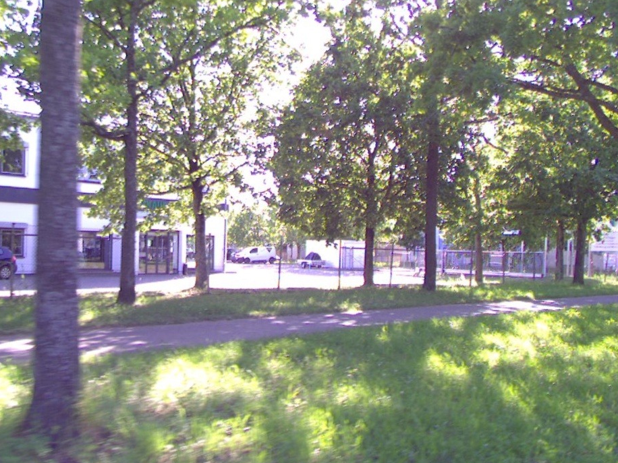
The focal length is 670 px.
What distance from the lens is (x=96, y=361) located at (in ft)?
22.9

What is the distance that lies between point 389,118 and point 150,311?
372 inches

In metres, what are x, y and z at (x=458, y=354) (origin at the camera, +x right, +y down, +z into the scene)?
(1.88, 1.53, 9.05)

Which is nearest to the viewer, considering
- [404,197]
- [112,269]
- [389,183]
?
[404,197]

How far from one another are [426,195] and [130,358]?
18577 mm

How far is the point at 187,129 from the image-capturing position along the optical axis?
20396 mm

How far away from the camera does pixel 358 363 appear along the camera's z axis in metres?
8.10

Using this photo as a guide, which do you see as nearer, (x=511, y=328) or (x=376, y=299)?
(x=511, y=328)

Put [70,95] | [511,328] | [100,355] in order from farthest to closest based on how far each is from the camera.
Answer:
1. [511,328]
2. [100,355]
3. [70,95]

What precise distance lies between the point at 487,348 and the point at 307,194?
16154 mm

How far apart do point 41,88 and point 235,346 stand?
4754mm

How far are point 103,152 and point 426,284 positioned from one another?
11423mm

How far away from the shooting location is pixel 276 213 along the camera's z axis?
27568mm

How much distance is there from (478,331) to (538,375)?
3.70m

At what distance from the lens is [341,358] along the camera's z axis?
26.8 feet

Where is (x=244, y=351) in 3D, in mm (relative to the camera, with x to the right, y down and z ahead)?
(-790, 1423, 8182)

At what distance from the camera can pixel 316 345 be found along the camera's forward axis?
350 inches

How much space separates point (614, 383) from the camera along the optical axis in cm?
786

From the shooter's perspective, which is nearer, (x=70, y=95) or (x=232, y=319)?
(x=70, y=95)

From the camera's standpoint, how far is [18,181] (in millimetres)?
30984

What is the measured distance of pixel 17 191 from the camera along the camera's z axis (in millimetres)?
30892

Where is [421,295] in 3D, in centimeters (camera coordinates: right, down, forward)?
(310, 176, 1980)

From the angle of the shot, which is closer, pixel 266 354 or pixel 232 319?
pixel 266 354
